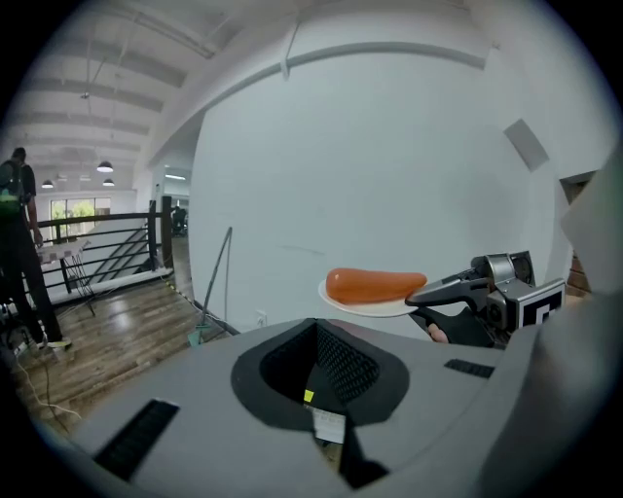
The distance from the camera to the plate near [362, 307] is 17.1 cm.
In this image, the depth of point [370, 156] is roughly 54.4 cm.
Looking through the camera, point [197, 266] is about 117.5 cm away.
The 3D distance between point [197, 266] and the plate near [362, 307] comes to 153.8 cm.
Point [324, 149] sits 61.2 cm from the camera.
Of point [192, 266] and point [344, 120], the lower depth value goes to point [344, 120].
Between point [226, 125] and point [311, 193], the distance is 97.0 cm.
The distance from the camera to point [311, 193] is 66.6 cm.
